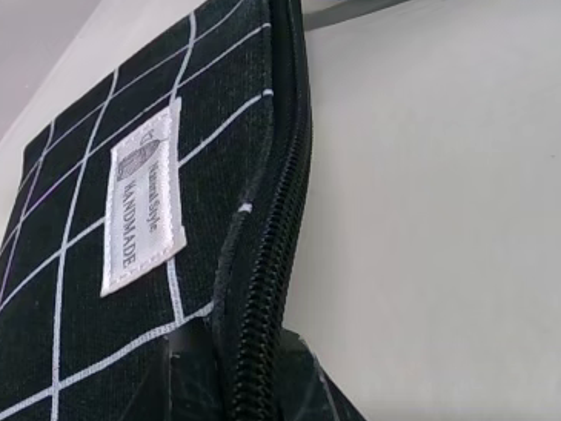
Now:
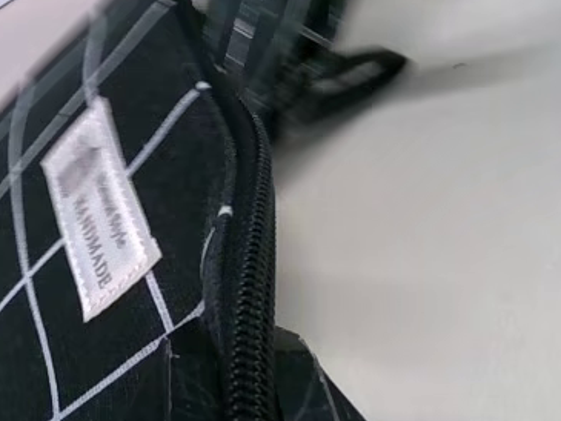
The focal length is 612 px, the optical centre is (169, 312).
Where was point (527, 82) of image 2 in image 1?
out of view
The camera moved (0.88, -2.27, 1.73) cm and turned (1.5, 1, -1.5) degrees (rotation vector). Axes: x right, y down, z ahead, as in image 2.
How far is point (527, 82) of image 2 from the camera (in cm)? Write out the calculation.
Same point in image 1: out of view, so can't triangulate
Estimated depth ≈ 14.0 cm
